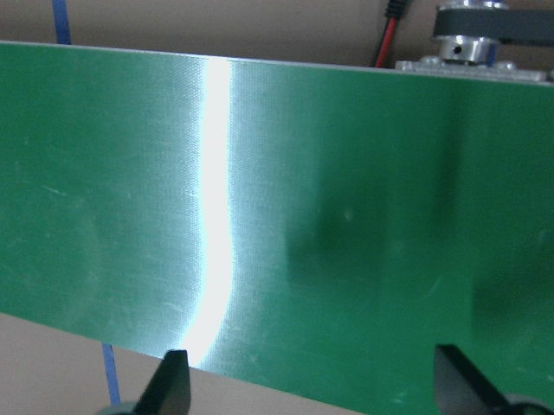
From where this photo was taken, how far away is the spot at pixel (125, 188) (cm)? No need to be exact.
19 cm

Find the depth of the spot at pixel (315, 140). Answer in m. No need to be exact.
0.16 m

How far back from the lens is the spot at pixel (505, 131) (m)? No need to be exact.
0.14 m

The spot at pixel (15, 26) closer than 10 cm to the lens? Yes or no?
no

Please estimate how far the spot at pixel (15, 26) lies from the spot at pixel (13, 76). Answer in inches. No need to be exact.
4 in

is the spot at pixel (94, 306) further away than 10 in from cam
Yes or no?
no

